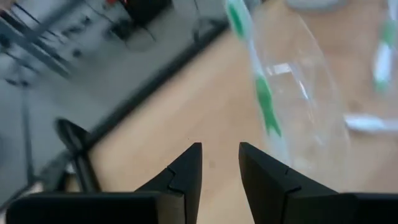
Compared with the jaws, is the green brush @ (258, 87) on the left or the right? I'd say right.
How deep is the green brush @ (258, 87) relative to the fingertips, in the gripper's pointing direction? Approx. 19.5 centimetres.
